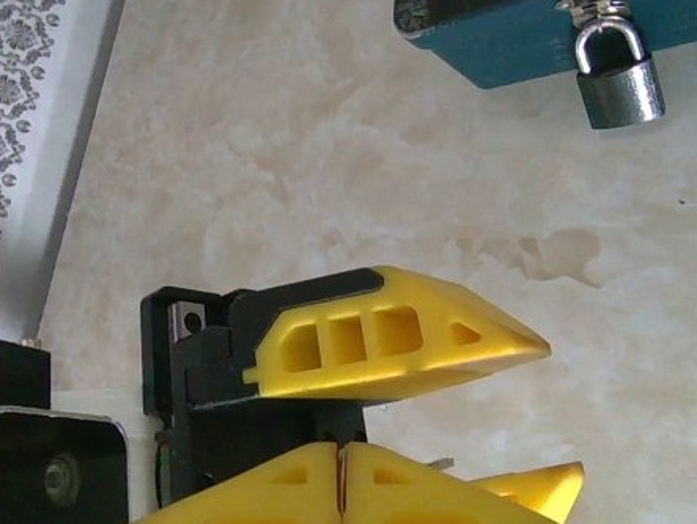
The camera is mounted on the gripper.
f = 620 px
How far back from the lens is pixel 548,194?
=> About 31.0 centimeters
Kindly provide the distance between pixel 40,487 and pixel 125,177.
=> About 50.6 centimeters
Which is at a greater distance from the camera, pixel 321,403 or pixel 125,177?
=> Pixel 125,177
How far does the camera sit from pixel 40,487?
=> About 10.8 centimeters
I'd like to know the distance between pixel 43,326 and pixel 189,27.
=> About 33.5 centimeters
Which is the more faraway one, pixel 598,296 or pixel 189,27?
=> Pixel 189,27
